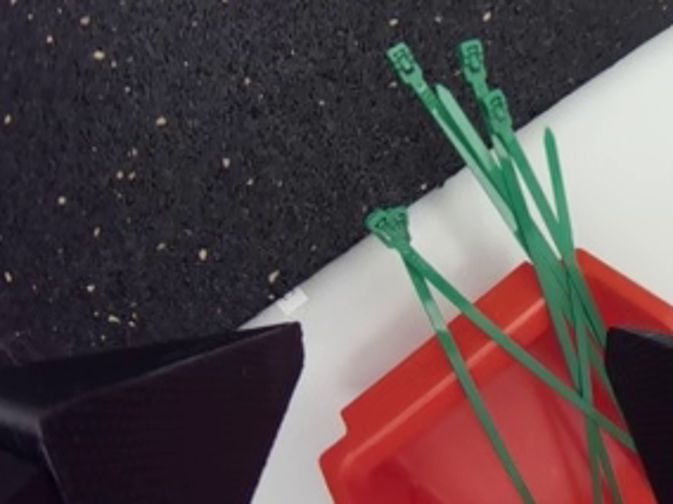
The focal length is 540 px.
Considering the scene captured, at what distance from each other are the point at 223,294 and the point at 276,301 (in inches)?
1.06

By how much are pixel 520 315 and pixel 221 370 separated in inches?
5.68

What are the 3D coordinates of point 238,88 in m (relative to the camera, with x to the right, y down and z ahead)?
(-0.052, -0.081, 0.264)

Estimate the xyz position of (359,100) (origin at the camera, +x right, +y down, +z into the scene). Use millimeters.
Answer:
(10, -75, 260)

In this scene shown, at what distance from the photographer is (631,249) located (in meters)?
0.265

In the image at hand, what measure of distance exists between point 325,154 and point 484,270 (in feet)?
0.328

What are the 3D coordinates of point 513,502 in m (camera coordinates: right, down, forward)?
(0.091, 0.145, 0.270)

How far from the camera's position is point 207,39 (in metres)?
0.264

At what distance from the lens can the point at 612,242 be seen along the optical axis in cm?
26.5

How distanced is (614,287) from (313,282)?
148mm

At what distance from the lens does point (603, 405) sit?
24.8 centimetres

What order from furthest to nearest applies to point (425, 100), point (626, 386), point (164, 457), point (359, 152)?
point (359, 152)
point (425, 100)
point (626, 386)
point (164, 457)

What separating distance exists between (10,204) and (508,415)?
30.4 cm

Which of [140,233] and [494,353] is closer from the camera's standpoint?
[494,353]

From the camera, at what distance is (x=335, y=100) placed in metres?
0.261

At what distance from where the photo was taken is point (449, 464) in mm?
272

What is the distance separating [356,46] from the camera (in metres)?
0.259

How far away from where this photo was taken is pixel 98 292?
0.273 meters

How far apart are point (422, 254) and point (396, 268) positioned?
0.050ft

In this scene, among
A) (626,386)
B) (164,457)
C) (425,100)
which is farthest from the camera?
(425,100)

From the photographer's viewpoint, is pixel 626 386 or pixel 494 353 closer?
pixel 626 386

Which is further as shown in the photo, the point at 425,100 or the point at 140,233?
the point at 140,233

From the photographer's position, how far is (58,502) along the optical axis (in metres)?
0.055
